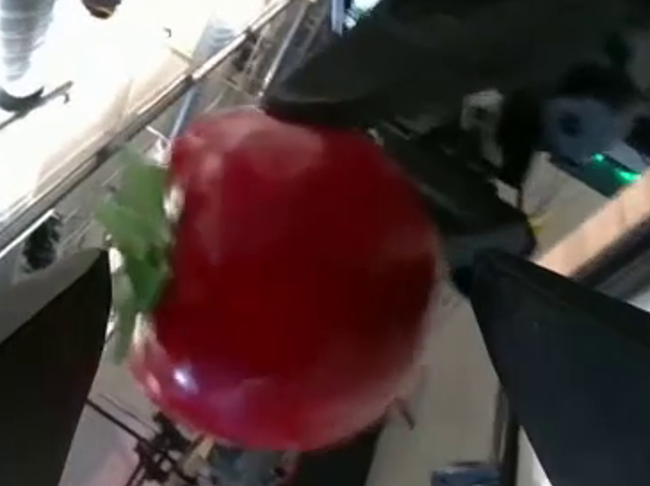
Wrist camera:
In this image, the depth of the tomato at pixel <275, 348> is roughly 0.088 m.
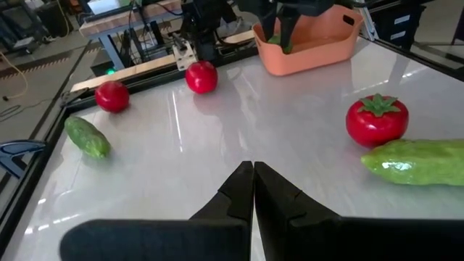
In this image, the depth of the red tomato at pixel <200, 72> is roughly 0.471 m.
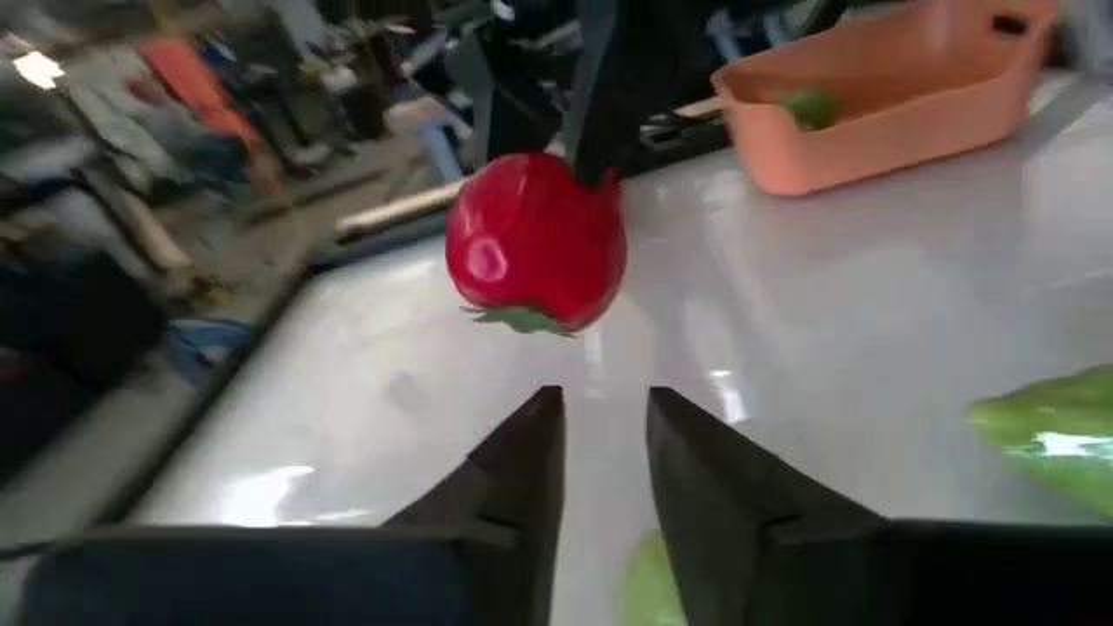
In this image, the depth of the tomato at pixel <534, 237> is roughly 0.181 m.
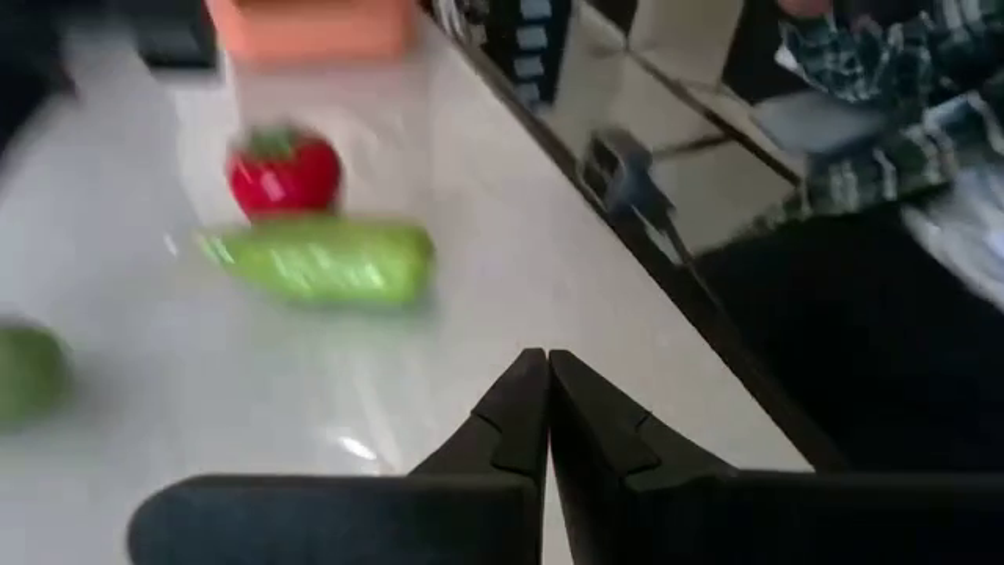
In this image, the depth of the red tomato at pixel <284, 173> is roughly 0.296 m.
